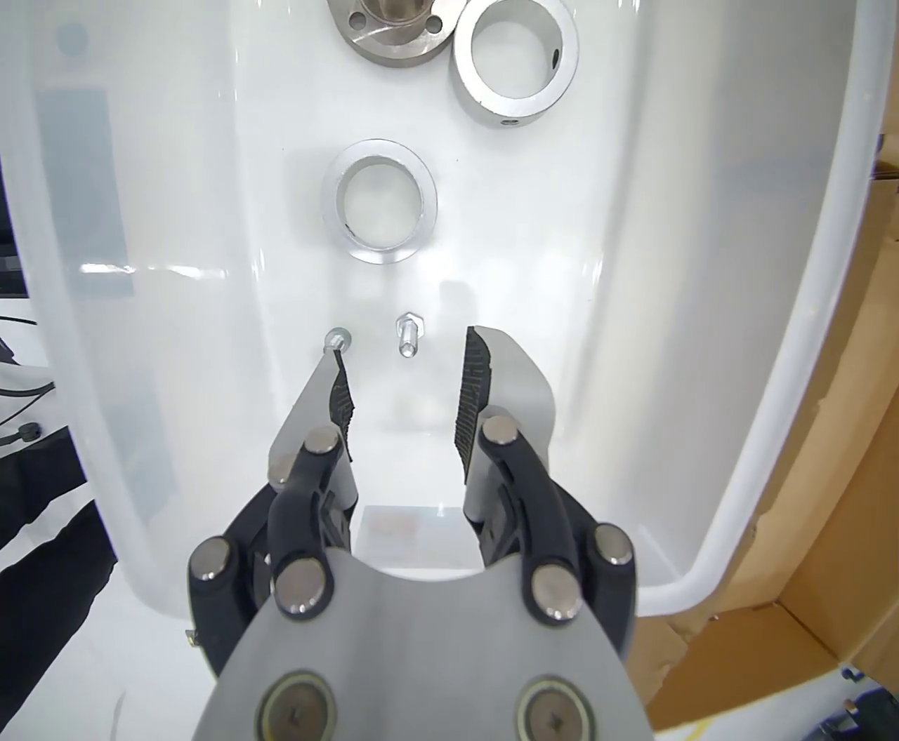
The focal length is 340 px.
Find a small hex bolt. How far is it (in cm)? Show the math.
Pixel: (409, 335)
Edges: (410, 312), (410, 357)
Size in pixels = 357 − 312 = 45 px
True size ≈ 2.4 cm
Depth = focal length × true size ÷ size in pixels = 340 × 2.4 ÷ 45 = 18.1 cm
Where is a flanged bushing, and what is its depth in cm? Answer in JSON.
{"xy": [396, 29], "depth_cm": 12.4}
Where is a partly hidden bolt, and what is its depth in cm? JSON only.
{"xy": [336, 339], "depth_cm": 17.6}
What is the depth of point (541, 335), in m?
0.18
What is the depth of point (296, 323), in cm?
17.6
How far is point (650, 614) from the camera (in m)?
0.11
